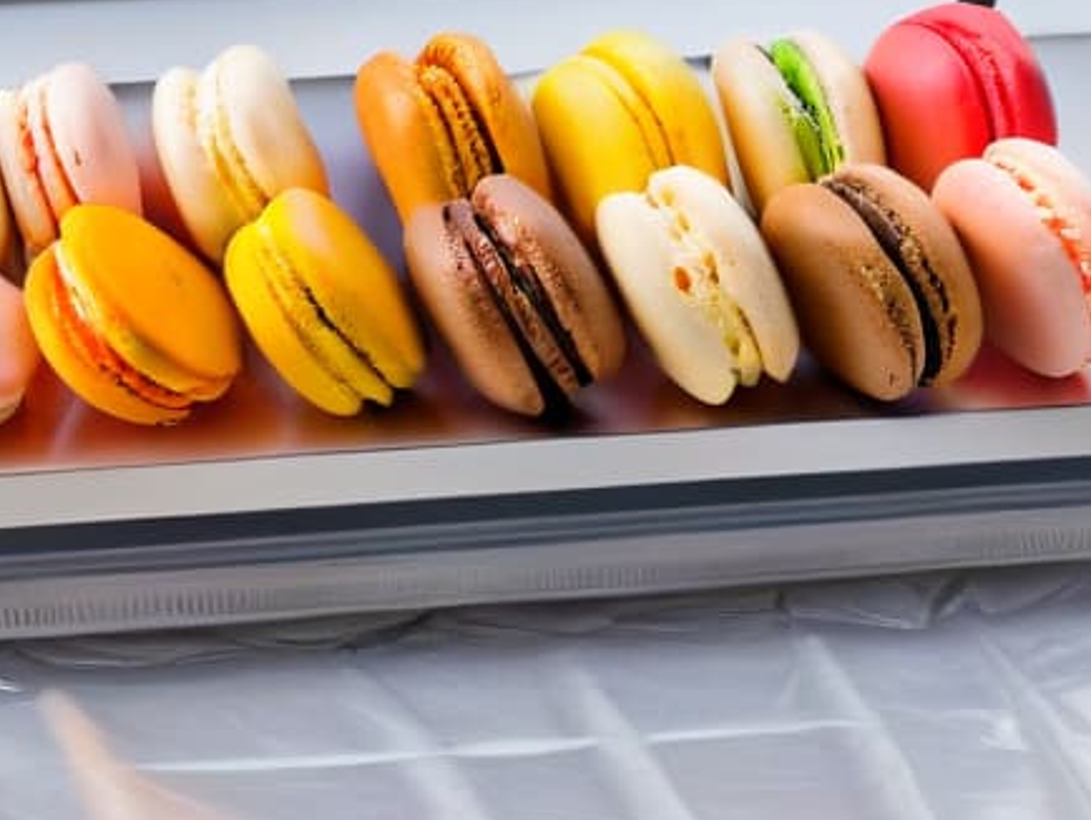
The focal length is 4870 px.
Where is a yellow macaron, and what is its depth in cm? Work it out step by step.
Pixel: (325, 303)
Opposite edges: (262, 210), (385, 401)
Apparent size = √((385 − 262)² + (401 − 210)²) = 227 px
True size ≈ 4.1 cm
Distance from the camera = focal length × true size / apparent size = 4870 × 4.1 / 227 = 88.0 cm
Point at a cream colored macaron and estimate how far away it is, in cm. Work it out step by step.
Pixel: (700, 282)
Opposite edges: (647, 182), (757, 381)
Apparent size = √((757 − 647)² + (381 − 182)²) = 227 px
True size ≈ 4.1 cm
Distance from the camera = focal length × true size / apparent size = 4870 × 4.1 / 227 = 88.0 cm
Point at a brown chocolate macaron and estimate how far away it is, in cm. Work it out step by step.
Pixel: (514, 295)
Opposite edges: (448, 199), (581, 388)
Apparent size = √((581 − 448)² + (388 − 199)²) = 231 px
True size ≈ 4.1 cm
Distance from the camera = focal length × true size / apparent size = 4870 × 4.1 / 231 = 86.4 cm
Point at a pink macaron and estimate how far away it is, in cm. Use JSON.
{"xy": [1044, 257], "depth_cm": 88.2}
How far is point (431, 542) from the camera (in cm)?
89.3
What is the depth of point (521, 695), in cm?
90.0
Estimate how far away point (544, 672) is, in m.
0.907
